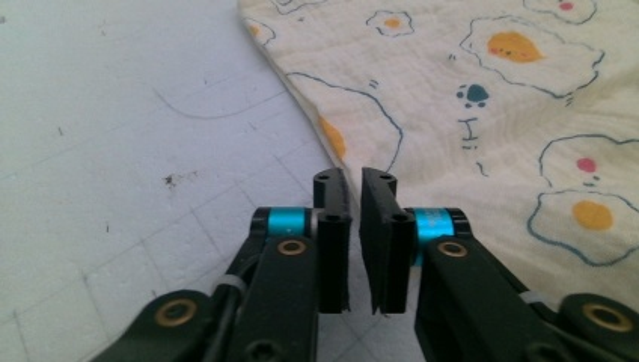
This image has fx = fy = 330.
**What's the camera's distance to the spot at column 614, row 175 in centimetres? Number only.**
13.4

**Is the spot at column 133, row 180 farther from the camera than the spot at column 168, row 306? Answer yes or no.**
yes

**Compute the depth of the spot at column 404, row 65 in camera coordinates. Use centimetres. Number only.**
17.7

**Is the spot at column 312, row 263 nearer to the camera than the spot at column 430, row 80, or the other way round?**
spot at column 312, row 263

